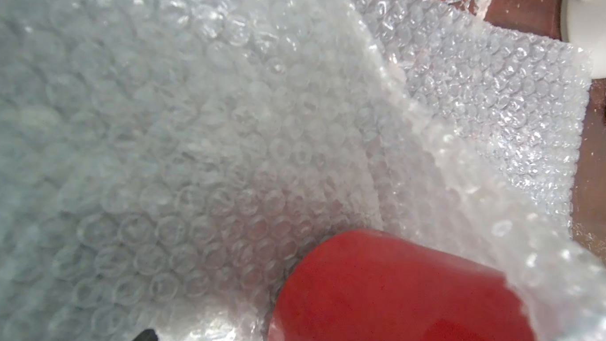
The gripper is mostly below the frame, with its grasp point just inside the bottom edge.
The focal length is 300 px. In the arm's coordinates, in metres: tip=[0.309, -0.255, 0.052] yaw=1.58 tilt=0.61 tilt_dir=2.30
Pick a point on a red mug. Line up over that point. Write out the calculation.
Red mug: at (401, 329)
Spot straight below the gripper: (259, 293)
Error right in the picture ≈ 0.017 m
Error up in the picture ≈ 0.013 m (measured parallel to the ground, though from here the point appears below the landing spot)
Picture right, in the arm's axes = (cos(yaw), sin(yaw)) = (cos(1.58), sin(1.58)) = (-0.009, 1.000)
Picture up, in the arm's axes = (-sin(yaw), cos(yaw)) = (-1.000, -0.009)
Move = error right × picture right + error up × picture up = 0.017 × (-0.009, 1.000) + 0.013 × (-1.000, -0.009) = (-0.013, 0.017) m
New position = tip + move = (0.309, -0.255) + (-0.013, 0.017) = (0.296, -0.238) m
Length of the move = √((-0.013)² + 0.017²) = 0.021 m
Lined up to begin with (within 0.02 m)? 0.021 ≥ 0.02, so no
